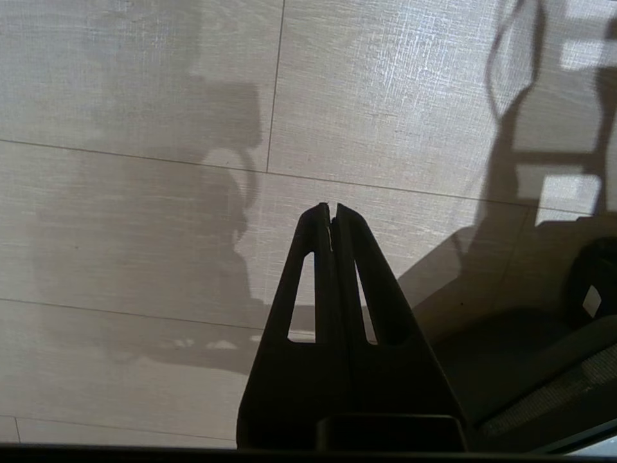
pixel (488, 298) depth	50.0 centimeters
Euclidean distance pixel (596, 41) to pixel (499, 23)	9.1 centimeters
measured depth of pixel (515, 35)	38.8 centimeters
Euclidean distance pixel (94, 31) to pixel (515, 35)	38.7 centimeters
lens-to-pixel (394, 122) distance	41.9 centimeters
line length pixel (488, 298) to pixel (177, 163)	38.5 centimeters
